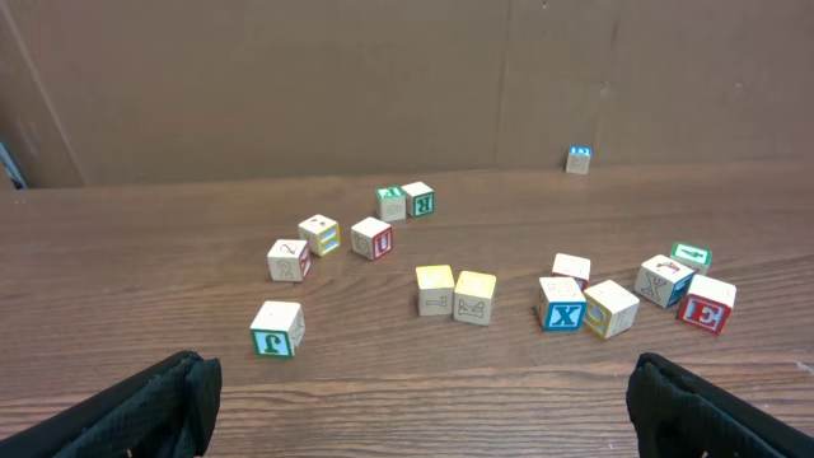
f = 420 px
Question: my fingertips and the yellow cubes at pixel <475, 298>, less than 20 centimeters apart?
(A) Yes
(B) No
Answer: B

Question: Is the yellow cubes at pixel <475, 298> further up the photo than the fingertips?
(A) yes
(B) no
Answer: A

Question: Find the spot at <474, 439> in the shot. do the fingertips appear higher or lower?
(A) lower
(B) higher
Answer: B

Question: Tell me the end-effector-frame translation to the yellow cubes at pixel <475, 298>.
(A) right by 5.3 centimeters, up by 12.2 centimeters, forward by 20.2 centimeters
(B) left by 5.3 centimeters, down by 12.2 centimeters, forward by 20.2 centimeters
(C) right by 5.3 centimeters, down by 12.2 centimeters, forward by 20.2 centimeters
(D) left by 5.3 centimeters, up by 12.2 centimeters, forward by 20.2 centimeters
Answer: C

